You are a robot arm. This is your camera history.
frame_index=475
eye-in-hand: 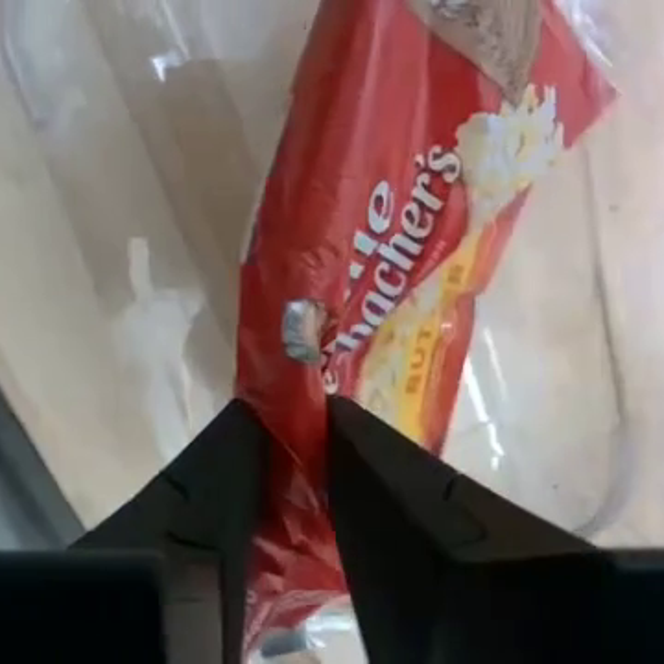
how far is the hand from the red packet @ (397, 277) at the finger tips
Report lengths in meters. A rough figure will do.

0.03m

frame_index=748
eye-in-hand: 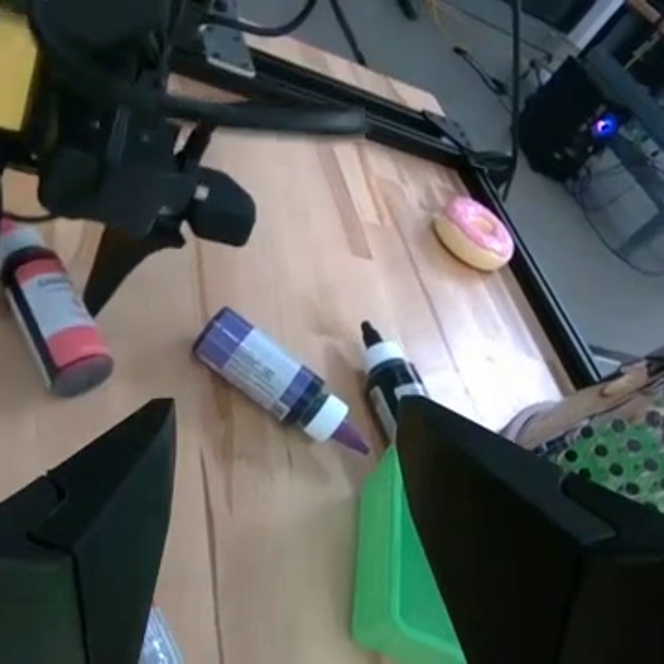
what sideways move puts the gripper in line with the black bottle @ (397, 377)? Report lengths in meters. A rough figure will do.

right by 0.09m

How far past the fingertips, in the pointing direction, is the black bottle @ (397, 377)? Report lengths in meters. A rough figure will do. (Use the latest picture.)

0.26m

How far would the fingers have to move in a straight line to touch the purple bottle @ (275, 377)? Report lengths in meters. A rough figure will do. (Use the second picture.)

0.24m

